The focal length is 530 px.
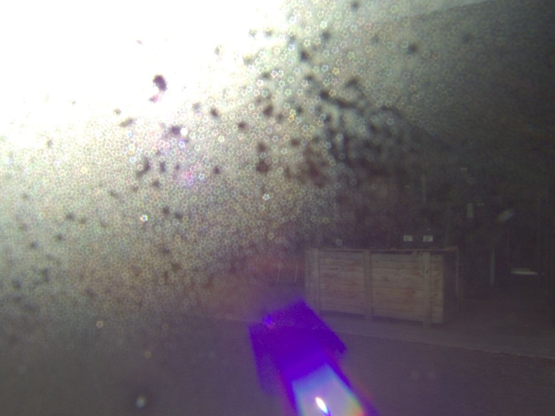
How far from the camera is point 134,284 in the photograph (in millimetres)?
11043

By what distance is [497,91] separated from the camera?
14.3 meters

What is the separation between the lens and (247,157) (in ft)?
76.7

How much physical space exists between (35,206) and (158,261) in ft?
9.60

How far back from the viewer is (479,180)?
11909 mm

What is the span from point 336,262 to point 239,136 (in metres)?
12.5

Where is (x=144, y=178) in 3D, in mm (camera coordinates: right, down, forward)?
(-7073, -1503, 27266)

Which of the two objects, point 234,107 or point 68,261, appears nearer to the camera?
point 68,261

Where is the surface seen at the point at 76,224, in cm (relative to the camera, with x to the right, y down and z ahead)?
(-418, 33, 1055)

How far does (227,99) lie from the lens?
44.7ft

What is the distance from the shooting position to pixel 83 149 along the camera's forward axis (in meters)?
10.9

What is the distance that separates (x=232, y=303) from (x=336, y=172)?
12.5m

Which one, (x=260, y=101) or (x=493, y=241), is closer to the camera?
(x=493, y=241)

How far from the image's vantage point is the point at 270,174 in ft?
78.1

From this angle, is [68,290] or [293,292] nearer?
[68,290]

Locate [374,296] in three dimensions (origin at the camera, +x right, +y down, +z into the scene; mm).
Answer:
(1344, 1207, 7618)

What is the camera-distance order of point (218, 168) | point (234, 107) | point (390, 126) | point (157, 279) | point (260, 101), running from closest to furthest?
point (157, 279)
point (260, 101)
point (234, 107)
point (390, 126)
point (218, 168)

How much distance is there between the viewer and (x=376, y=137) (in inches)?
733

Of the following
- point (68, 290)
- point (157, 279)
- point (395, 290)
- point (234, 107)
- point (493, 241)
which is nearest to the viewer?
point (395, 290)

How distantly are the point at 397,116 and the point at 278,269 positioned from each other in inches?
284

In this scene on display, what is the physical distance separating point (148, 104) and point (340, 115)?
5980 mm

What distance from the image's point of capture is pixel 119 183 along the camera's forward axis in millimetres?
12013

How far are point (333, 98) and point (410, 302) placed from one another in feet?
29.1
